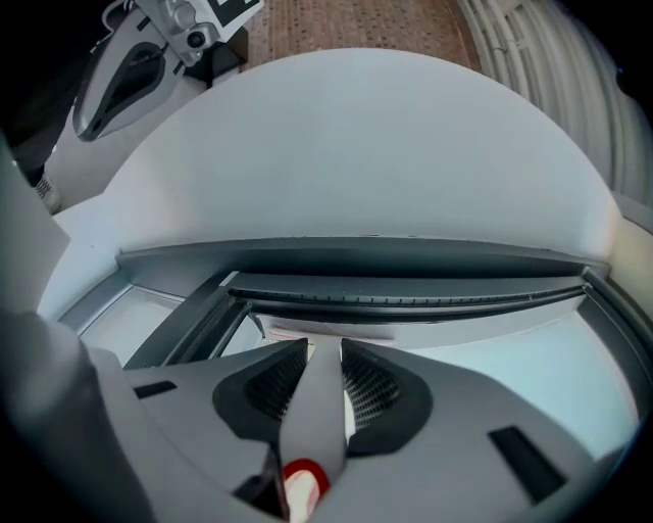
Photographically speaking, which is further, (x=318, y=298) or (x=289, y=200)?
(x=289, y=200)

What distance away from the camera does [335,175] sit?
0.577ft

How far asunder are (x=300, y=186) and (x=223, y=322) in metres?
0.189

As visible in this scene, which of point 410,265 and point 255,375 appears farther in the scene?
point 410,265

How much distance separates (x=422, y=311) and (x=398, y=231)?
0.107m

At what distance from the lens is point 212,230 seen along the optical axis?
23.8 cm

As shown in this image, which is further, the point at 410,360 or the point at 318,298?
the point at 318,298

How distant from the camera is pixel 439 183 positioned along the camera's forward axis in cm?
15.8

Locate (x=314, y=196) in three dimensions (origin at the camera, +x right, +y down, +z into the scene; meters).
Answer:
(-0.015, -0.086, 0.192)

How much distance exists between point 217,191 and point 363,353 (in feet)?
0.928

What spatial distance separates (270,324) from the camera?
18.1cm

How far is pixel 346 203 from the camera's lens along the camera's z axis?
19.0cm

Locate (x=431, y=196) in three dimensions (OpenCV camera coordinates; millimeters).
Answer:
(136, -85, 168)

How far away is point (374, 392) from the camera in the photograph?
0.064 m

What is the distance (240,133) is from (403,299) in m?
0.292

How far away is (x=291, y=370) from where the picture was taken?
0.274ft

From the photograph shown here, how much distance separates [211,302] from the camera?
148 millimetres

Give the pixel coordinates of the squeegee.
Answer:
[314,410]
